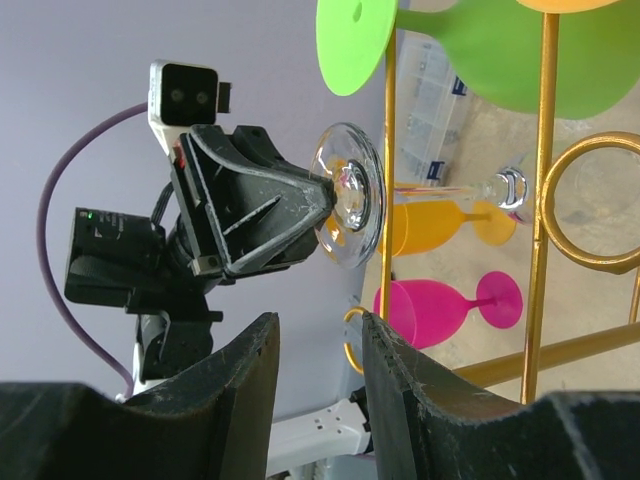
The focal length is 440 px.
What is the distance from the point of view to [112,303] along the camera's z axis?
33.3 centimetres

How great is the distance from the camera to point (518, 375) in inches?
6.90

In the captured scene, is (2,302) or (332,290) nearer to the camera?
(2,302)

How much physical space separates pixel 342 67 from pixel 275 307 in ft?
2.230

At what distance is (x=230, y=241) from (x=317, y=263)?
0.596 metres

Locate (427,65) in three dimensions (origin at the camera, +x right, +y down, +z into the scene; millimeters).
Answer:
(153, -249, 619)

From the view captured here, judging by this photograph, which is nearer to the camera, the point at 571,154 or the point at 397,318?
the point at 571,154

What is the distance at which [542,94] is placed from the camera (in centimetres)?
11.6

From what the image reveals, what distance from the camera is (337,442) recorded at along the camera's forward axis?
59.4 centimetres

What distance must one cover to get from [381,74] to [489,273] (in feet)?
1.256

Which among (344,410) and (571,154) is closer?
(571,154)

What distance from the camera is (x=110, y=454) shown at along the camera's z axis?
3.6 centimetres

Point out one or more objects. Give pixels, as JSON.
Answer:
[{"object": "wine glass rack", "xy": [545, 150]}]

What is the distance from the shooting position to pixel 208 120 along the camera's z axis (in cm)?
31.6

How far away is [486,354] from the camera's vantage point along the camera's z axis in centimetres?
58.3

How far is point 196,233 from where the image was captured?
0.272 m

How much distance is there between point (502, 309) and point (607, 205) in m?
0.183

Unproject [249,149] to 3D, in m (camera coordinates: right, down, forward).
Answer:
(-0.046, -0.059, 0.283)
